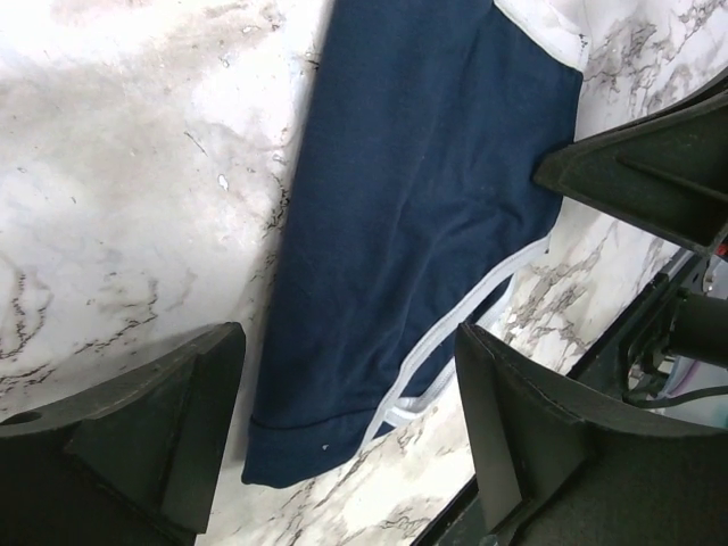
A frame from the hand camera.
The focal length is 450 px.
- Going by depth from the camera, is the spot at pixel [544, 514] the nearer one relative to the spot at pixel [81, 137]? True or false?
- true
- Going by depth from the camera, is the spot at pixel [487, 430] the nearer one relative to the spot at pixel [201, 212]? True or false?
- true
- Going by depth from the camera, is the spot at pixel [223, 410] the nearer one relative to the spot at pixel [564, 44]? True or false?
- true
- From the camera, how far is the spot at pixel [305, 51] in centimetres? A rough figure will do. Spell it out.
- fifteen centimetres
